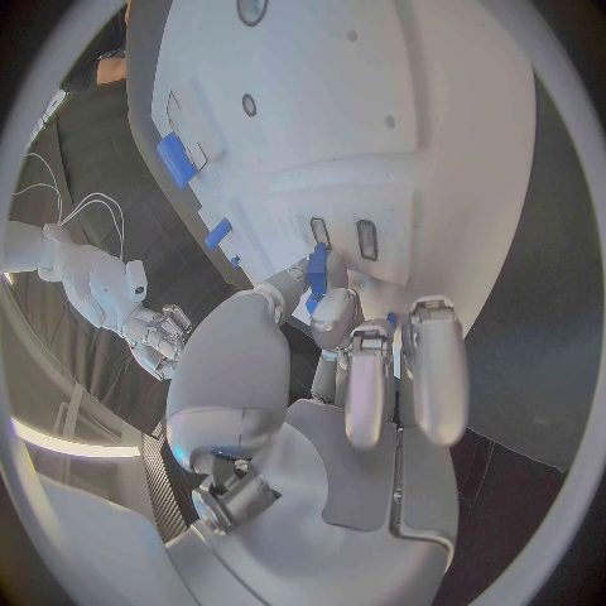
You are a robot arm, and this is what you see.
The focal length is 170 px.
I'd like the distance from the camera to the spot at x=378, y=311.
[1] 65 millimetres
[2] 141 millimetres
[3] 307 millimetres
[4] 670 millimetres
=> [2]
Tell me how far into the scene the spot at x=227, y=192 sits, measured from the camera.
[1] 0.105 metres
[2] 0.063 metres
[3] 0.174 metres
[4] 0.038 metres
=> [3]
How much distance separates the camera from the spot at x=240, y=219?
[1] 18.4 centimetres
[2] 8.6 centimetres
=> [1]
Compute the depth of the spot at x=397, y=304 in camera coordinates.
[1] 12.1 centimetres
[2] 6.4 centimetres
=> [1]
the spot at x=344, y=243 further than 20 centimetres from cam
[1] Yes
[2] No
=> [2]
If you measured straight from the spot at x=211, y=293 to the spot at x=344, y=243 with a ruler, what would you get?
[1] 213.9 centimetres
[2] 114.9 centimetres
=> [2]
